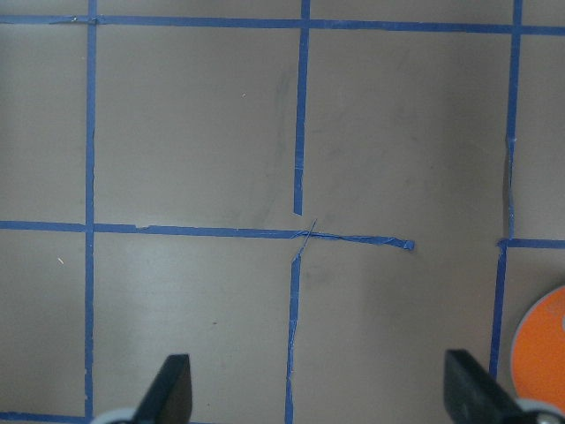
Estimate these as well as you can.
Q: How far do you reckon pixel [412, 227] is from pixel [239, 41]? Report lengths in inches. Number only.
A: 11
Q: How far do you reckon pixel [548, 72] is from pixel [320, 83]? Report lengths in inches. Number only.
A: 10
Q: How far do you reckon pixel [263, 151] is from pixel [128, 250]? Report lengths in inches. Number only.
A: 8
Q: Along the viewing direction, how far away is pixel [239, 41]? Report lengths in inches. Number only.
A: 18
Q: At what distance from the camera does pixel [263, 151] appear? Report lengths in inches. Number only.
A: 19
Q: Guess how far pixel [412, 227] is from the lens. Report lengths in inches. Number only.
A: 19
